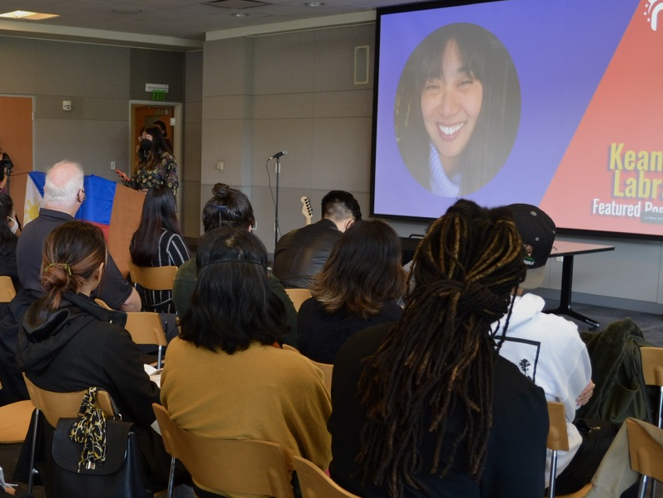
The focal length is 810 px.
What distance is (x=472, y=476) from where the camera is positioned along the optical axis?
1582 millimetres

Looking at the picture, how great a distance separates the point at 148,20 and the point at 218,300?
939cm

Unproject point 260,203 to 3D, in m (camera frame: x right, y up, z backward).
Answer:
(-1.03, 0.66, -11.62)

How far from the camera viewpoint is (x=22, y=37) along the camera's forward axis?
12.1 m

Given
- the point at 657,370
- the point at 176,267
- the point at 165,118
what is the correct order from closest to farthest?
the point at 657,370 < the point at 176,267 < the point at 165,118

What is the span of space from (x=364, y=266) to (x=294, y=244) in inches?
62.6

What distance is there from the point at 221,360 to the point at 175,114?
39.7 feet

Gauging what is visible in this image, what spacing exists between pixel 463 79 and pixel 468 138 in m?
0.67

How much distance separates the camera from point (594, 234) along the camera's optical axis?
8.14 m

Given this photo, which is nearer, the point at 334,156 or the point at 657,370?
the point at 657,370

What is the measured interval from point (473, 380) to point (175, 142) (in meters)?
12.8

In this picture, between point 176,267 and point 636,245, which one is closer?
point 176,267

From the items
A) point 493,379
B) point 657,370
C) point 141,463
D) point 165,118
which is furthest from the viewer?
point 165,118

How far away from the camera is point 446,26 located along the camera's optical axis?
921 cm

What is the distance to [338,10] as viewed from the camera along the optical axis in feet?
32.7

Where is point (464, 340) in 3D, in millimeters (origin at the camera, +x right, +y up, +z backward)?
(257, -177, -1570)

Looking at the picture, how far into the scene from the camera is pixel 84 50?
12751mm

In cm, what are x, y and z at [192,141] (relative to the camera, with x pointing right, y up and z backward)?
(-239, 185, -1373)

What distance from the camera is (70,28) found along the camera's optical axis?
38.6 feet

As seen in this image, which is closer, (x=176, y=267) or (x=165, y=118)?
(x=176, y=267)

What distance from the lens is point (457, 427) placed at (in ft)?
5.16

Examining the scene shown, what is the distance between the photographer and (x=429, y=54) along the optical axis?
30.7 feet

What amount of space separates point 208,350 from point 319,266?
7.05 ft
